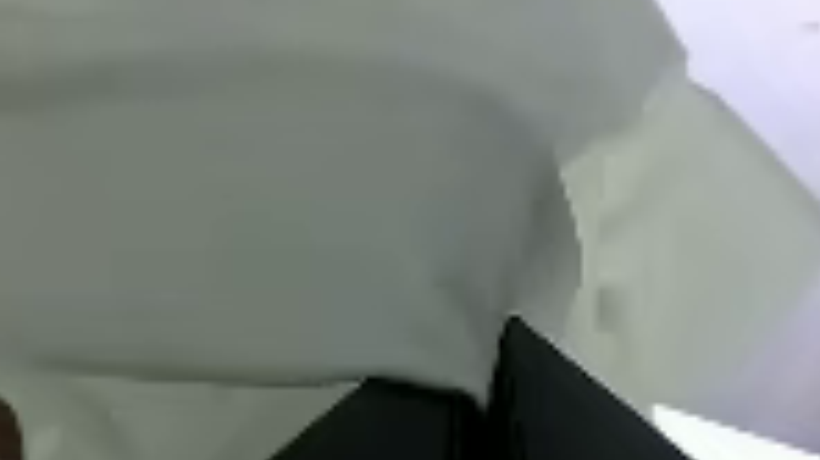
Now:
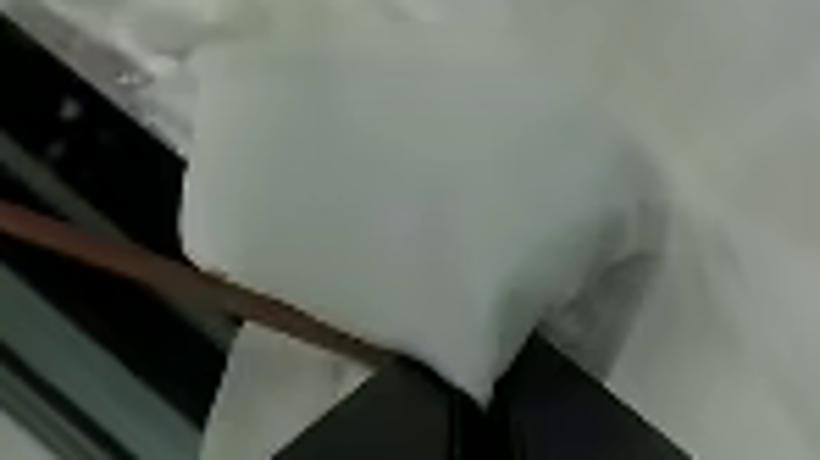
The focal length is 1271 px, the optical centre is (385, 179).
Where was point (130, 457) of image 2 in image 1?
out of view
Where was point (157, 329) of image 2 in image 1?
out of view
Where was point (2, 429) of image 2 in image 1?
out of view
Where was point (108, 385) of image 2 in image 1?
out of view
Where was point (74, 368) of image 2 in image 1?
out of view
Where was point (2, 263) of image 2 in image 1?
out of view
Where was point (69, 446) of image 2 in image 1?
out of view
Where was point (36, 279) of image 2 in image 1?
out of view
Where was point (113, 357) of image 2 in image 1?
out of view
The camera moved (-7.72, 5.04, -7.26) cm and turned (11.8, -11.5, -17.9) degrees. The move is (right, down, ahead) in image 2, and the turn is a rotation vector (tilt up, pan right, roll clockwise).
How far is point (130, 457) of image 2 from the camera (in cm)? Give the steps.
Match in image 1: out of view, so can't triangulate
Estimated depth ≈ 51.4 cm
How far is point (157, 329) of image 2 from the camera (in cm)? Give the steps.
Match in image 1: out of view, so can't triangulate
Estimated depth ≈ 51.6 cm
